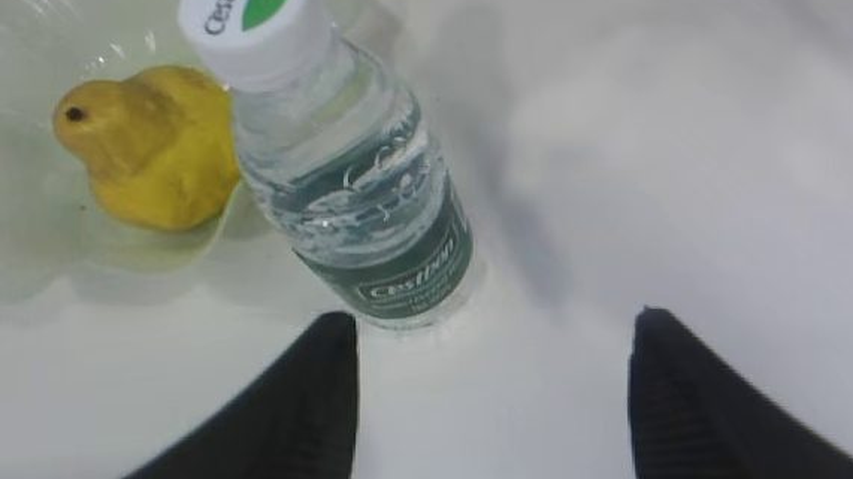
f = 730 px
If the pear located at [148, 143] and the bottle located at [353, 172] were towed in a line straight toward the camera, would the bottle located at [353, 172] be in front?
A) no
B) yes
B
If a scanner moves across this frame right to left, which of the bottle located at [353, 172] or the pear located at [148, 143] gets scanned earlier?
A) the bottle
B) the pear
A
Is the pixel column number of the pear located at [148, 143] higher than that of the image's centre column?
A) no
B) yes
A
